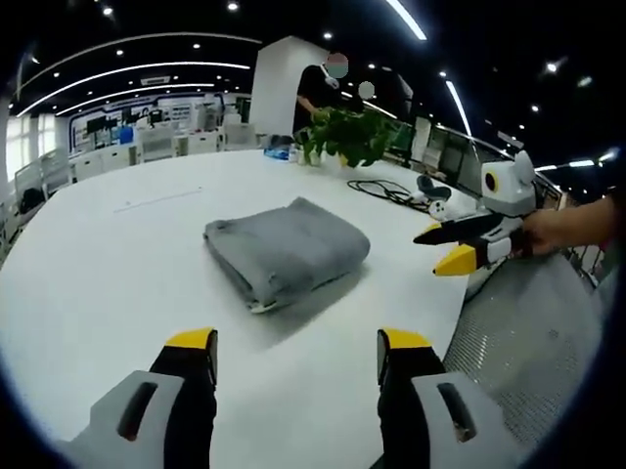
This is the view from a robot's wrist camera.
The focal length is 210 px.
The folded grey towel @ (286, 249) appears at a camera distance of 22.1 cm.
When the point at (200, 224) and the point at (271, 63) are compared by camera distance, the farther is the point at (271, 63).
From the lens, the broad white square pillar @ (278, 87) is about 276.1 cm away.
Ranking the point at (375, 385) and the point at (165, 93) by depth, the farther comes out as the point at (165, 93).
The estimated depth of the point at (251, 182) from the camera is 56.5 cm.
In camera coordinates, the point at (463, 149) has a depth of 403.2 cm.
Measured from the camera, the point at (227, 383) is 12.9 cm away.
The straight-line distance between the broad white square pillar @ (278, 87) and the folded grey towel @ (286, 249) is 359.7 cm.
